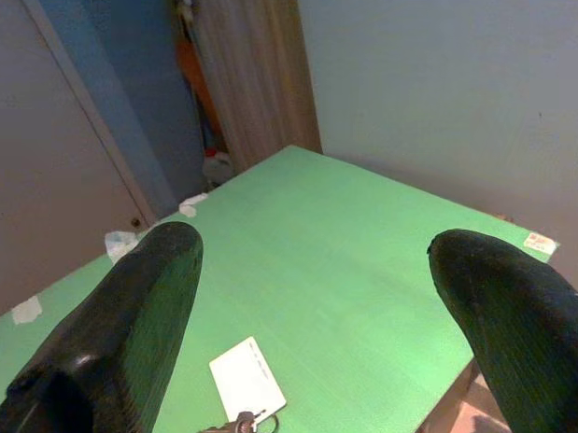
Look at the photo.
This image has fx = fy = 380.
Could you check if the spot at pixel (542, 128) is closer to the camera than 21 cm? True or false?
false

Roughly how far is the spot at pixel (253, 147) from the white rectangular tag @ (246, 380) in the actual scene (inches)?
I'd say 29.7 in.

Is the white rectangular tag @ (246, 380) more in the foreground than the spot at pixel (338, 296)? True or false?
true

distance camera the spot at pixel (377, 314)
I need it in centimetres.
It's roughly 37.6 cm from the lens.

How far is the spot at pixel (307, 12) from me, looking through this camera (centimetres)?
52.9 cm or so.

